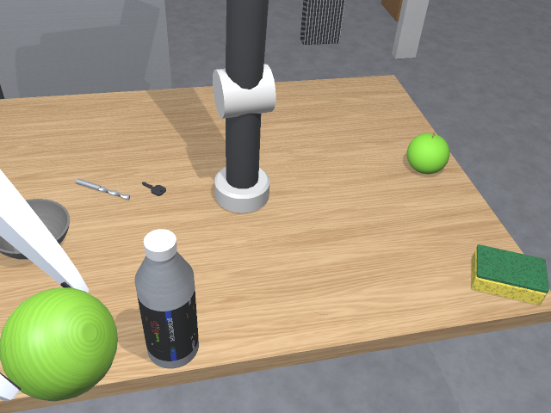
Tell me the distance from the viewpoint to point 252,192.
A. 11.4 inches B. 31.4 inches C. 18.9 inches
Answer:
B.
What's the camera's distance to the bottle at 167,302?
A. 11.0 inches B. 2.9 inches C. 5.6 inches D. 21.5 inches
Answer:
D.
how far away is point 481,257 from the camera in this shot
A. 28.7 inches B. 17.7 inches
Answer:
A.
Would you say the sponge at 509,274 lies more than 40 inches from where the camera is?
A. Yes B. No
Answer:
B.
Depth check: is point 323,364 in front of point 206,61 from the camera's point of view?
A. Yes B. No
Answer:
A.
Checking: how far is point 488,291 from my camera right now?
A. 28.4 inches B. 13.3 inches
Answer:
A.
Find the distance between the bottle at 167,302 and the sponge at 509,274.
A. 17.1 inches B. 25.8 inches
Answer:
A.
